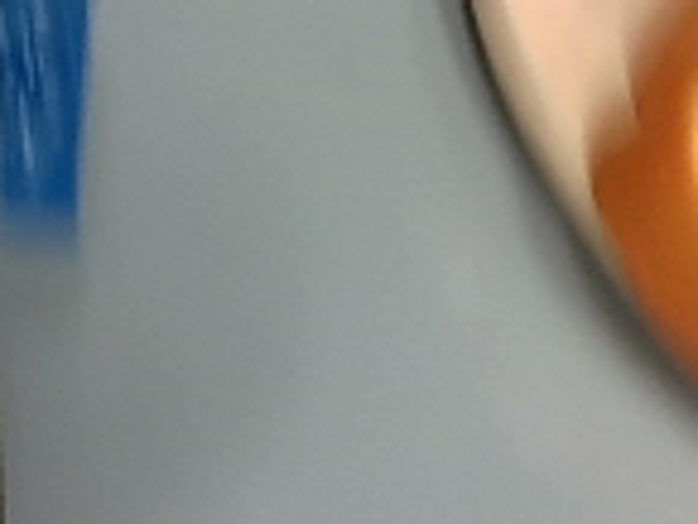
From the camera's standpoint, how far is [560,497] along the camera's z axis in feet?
0.73

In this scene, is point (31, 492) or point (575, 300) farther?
point (575, 300)

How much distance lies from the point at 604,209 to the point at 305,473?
5.9 cm

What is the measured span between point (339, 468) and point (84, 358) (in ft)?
0.13

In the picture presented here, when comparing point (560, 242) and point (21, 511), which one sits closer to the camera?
point (21, 511)

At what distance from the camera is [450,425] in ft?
0.71

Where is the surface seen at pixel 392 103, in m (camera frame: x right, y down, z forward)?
(0.007, -0.025, 0.229)

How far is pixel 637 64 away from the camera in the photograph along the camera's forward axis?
0.23m

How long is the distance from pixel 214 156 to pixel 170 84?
12mm

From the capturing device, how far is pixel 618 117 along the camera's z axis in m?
0.22

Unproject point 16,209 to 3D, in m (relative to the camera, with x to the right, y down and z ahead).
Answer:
(-0.036, -0.006, 0.159)

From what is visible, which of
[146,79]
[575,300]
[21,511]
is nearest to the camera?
[21,511]

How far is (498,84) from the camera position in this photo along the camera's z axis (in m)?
0.24

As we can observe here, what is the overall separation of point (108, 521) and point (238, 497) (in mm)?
18

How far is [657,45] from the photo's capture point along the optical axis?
0.743 ft

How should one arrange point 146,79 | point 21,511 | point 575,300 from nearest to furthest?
point 21,511 → point 146,79 → point 575,300

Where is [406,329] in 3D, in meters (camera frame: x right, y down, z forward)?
(0.009, 0.010, 0.219)

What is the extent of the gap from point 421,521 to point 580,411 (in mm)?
34

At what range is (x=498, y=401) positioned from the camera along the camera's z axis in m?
0.22

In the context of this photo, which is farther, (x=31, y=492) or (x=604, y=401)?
(x=604, y=401)

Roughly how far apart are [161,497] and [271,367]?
2.4 centimetres

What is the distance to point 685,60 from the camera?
0.709 ft

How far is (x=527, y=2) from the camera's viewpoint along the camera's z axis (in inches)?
8.94
